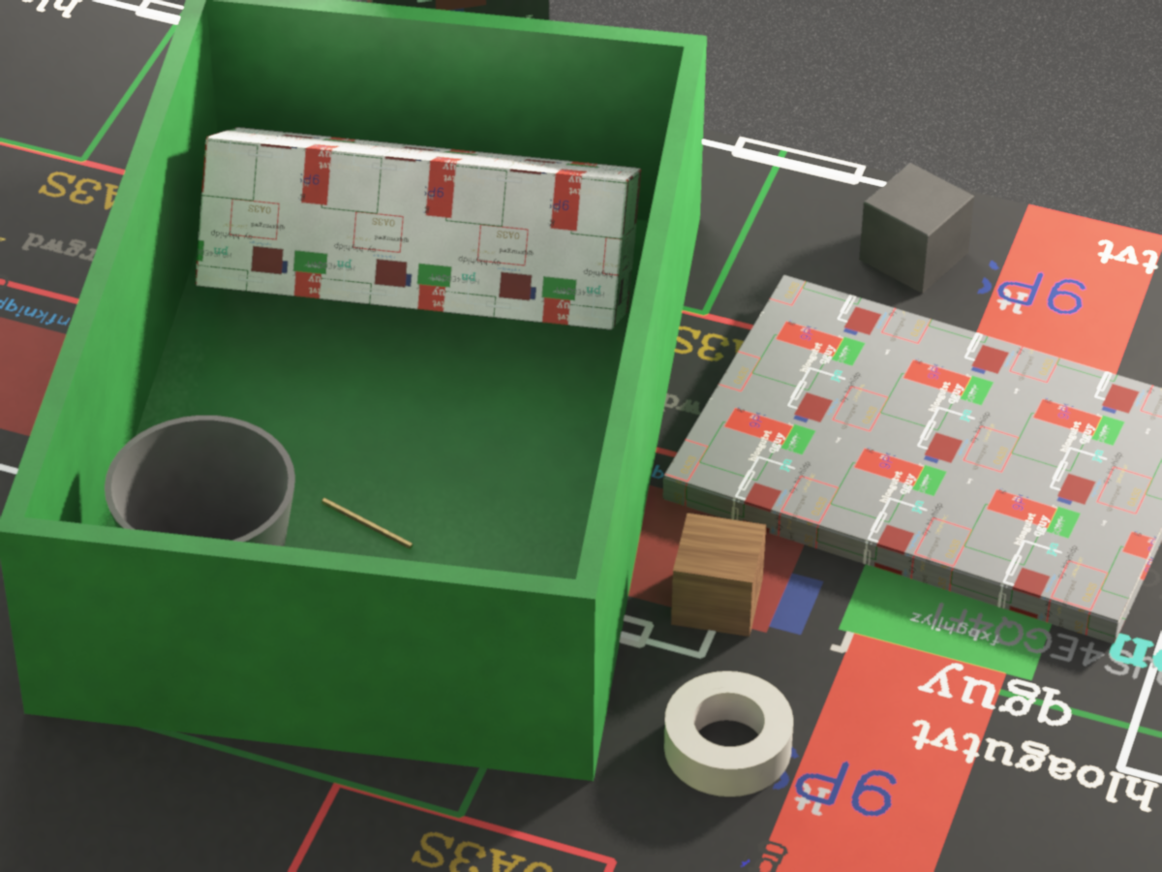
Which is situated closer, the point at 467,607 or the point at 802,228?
the point at 467,607

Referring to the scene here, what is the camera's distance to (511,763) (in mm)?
1650

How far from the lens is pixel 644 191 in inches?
74.61

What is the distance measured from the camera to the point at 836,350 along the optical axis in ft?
5.984

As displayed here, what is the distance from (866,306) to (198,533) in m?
0.358

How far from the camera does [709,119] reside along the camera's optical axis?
3.295 metres

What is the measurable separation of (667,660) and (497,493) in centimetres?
13.0

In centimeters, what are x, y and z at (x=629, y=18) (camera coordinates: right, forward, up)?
(4.5, 339.4, 38.2)

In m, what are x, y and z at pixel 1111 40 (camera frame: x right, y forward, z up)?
(0.483, 3.376, 0.360)

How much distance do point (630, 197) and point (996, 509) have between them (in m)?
0.236

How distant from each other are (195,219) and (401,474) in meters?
0.196

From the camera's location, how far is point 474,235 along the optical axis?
1792 millimetres

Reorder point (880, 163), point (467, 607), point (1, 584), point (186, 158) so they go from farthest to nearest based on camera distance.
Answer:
point (880, 163) > point (186, 158) > point (1, 584) > point (467, 607)

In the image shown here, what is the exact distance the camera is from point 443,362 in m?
1.834

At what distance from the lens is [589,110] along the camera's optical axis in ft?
6.111

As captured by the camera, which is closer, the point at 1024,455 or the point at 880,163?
the point at 1024,455

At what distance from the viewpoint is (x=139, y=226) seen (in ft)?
5.765
